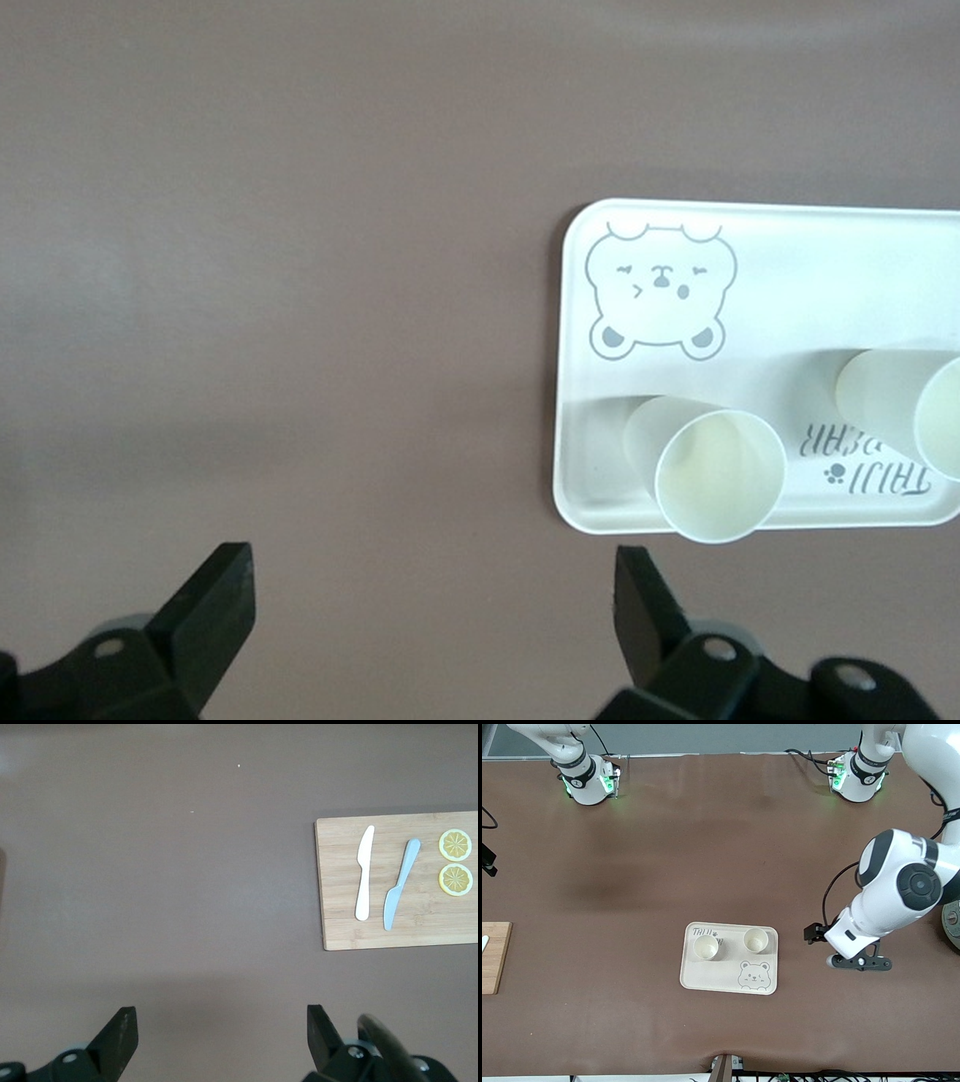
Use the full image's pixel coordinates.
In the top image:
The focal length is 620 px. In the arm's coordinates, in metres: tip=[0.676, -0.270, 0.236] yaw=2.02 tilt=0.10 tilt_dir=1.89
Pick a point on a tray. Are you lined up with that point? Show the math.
Tray: at (800, 278)
Spot straight below the gripper: (422, 405)
Gap right in the picture ≈ 0.258 m
Gap up in the picture ≈ 0.079 m
Picture right, in the arm's axes = (cos(yaw), sin(yaw)) = (cos(2.02), sin(2.02)) = (-0.434, 0.901)
Picture up, in the arm's axes = (-sin(yaw), cos(yaw)) = (-0.901, -0.434)
Move = gap right × picture right + gap up × picture up = 0.258 × (-0.434, 0.901) + 0.079 × (-0.901, -0.434) = (-0.183, 0.198) m
Target = tip + move = (0.676, -0.270) + (-0.183, 0.198) = (0.493, -0.072) m
Distance to move = √((-0.183)² + 0.198²) = 0.270 m
Lined up (within 0.02 m)? 0.270 ≥ 0.02, so no
